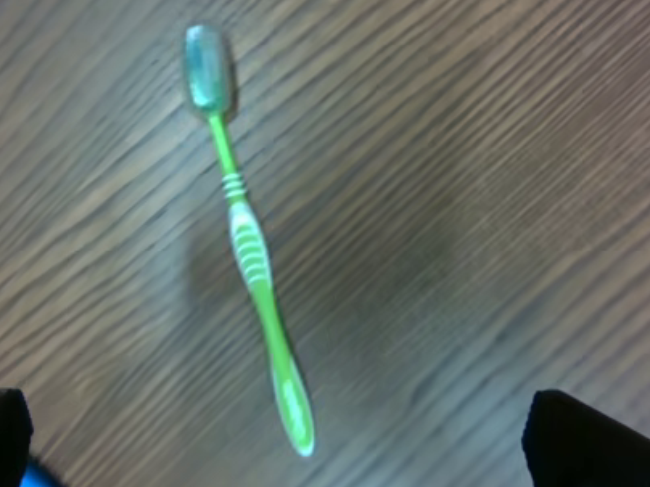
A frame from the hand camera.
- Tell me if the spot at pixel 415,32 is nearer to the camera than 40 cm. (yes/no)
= Yes
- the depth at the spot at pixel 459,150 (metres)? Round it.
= 0.23
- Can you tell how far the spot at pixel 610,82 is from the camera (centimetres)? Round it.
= 23
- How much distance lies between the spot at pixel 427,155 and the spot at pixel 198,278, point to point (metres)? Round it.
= 0.11
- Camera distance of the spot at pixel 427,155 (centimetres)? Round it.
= 23
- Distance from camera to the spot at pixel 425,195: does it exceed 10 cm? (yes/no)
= Yes
